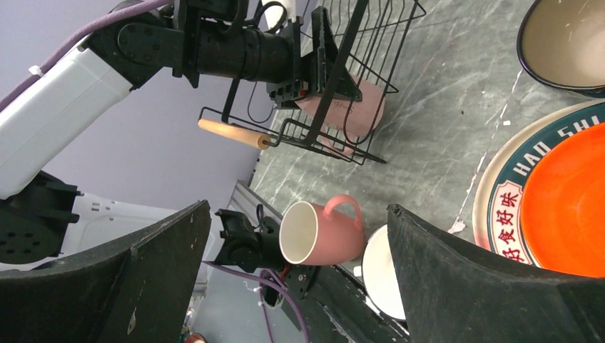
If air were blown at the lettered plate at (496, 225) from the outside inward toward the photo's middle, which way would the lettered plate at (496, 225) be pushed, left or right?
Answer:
left
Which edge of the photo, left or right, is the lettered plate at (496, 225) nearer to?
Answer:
right
